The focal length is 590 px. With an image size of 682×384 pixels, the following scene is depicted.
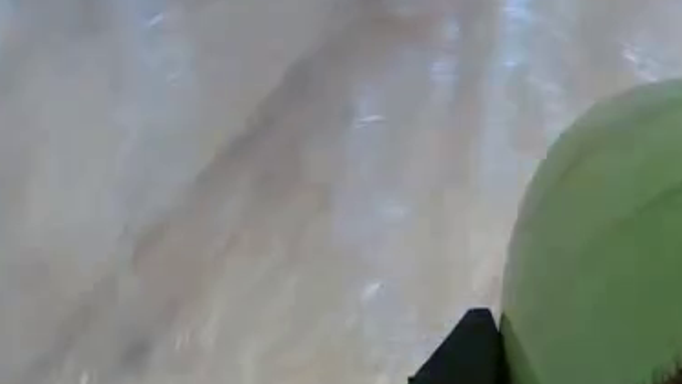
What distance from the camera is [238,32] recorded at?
268 mm

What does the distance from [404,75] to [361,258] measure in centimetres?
8.0

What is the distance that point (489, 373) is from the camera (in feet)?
0.239

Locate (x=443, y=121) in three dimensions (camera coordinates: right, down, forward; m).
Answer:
(0.044, -0.030, 0.249)

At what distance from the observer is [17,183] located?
0.266 m

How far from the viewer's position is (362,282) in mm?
238

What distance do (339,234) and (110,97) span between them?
11.3 cm

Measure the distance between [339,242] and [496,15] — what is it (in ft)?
0.393

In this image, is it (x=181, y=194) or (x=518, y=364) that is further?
(x=181, y=194)

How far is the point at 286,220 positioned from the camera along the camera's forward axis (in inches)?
9.79

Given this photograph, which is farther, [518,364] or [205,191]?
[205,191]

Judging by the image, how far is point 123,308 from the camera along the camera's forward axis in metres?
0.249

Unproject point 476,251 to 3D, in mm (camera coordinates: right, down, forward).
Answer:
(55, 24, 234)

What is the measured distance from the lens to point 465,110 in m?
0.249

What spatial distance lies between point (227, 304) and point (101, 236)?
0.059 meters

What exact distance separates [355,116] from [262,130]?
0.039m

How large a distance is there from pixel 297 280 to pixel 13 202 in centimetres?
12.1

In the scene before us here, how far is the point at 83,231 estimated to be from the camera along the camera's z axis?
0.258 metres

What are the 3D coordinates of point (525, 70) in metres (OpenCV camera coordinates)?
(0.079, -0.052, 0.249)

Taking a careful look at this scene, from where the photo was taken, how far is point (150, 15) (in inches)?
10.81
